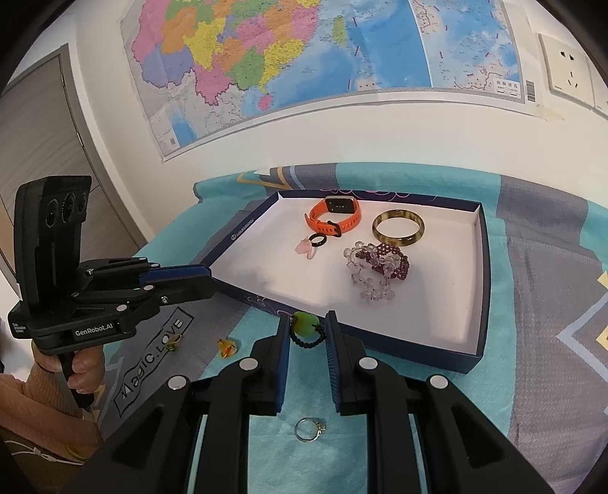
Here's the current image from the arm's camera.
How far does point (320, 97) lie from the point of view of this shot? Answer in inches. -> Maybe 11 in.
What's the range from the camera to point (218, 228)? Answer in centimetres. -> Maybe 39 cm.
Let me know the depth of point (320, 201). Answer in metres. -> 0.31 m or so.
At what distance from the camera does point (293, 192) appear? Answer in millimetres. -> 348 mm, roughly.
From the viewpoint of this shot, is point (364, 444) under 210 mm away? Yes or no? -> Yes.
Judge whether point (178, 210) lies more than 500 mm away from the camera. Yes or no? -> Yes.
